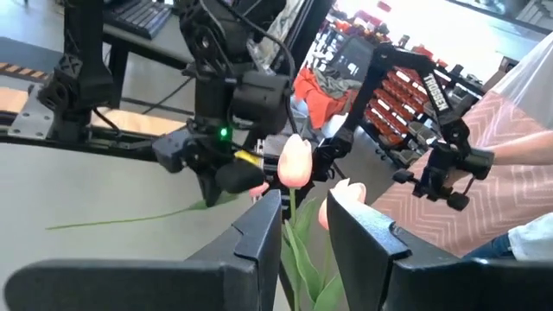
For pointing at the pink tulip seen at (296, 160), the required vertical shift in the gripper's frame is down.
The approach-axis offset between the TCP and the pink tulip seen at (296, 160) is 15.1 cm.
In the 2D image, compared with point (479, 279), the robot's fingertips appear higher.
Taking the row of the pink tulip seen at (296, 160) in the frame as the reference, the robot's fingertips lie below it.
